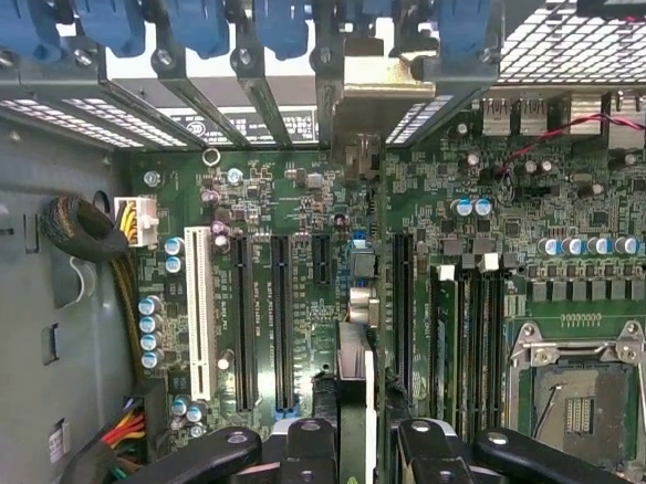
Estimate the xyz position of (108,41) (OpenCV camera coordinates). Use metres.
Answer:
(-0.050, -0.047, 0.103)

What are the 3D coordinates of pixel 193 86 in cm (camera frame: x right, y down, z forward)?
(-3.6, -4.3, 12.1)

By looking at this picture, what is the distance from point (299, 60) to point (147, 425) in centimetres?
18.0

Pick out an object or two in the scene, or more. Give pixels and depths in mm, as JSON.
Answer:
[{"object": "motherboard", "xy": [312, 206], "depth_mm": 222}, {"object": "gpu", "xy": [355, 428], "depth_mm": 124}]

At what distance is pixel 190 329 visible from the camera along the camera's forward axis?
0.212 meters

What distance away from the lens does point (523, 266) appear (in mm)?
223

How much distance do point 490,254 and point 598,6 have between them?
0.129 meters

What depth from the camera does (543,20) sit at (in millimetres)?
124

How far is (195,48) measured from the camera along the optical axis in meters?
0.104

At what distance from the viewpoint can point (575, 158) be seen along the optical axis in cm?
22.0

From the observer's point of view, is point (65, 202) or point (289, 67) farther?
point (65, 202)

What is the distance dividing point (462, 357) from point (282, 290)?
0.328 feet

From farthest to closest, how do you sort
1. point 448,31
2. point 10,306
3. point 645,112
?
point 645,112, point 10,306, point 448,31

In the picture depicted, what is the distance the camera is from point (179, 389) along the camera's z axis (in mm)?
221

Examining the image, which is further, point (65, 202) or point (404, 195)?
point (404, 195)

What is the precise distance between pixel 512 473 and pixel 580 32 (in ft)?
0.416

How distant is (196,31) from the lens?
0.328 ft

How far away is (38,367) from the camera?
0.521 ft
